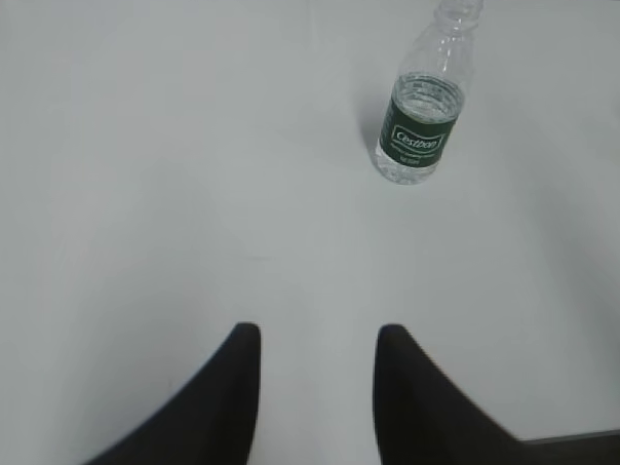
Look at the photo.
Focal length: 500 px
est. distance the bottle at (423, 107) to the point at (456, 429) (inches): 14
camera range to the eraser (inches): not found
